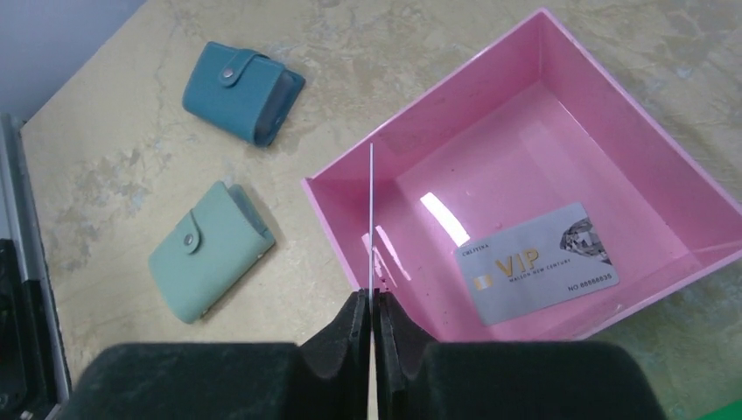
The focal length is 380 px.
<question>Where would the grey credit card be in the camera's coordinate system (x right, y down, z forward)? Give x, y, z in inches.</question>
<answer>(3.9, 1.3, 9.4)</answer>
